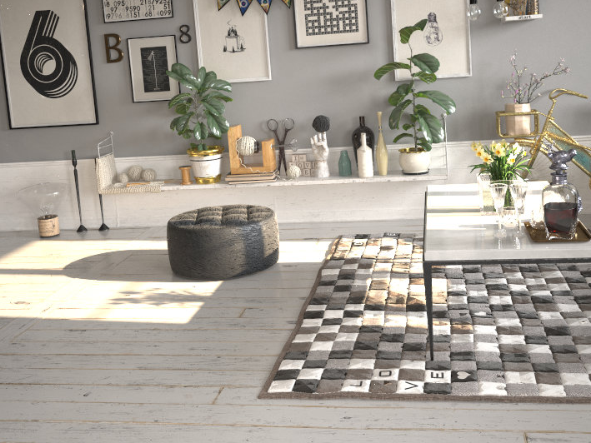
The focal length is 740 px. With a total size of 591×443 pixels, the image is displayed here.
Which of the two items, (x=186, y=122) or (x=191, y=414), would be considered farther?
(x=186, y=122)

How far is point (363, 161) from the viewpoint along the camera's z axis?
5520 millimetres

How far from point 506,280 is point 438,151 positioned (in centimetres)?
173

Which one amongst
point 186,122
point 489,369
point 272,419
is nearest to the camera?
point 272,419

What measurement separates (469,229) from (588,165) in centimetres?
237

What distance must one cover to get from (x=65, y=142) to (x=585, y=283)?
4274 mm

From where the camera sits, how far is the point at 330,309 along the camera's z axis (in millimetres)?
3936

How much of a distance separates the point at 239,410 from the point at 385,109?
328 centimetres

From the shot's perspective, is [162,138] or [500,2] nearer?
[500,2]

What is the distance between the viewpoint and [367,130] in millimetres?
5602

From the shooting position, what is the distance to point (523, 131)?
531cm

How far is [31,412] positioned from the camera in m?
3.11

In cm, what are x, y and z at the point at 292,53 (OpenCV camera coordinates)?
(-2, -132, 572)

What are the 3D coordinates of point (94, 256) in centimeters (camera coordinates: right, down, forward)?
(-146, 25, 543)

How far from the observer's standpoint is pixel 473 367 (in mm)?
3140

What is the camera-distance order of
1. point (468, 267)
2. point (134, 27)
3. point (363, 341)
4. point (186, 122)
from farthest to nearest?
point (134, 27) > point (186, 122) > point (468, 267) > point (363, 341)

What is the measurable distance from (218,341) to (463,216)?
4.44ft

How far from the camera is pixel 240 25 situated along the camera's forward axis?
18.7ft

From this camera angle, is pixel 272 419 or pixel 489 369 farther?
pixel 489 369

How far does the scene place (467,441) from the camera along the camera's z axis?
8.69ft

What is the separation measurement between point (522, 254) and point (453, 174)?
2717 mm

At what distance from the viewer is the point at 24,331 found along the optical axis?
4030 millimetres

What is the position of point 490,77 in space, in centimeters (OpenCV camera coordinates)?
(148, -109, 549)
